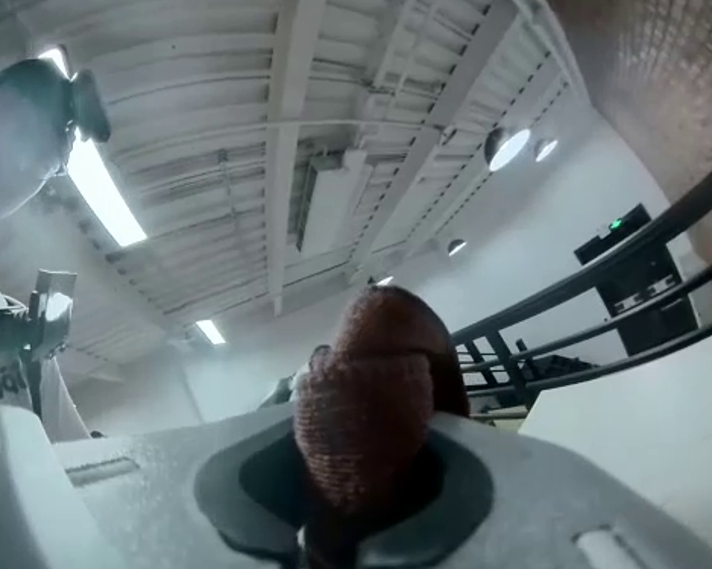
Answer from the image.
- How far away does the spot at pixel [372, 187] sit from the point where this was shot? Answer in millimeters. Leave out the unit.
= 3119
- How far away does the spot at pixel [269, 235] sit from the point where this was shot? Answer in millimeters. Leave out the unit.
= 2642
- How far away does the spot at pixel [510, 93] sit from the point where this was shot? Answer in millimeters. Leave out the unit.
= 2496
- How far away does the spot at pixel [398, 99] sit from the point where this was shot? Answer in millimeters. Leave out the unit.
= 1936
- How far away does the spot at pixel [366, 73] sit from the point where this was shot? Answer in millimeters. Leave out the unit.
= 1439
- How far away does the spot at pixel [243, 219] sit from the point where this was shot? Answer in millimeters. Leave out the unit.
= 2357
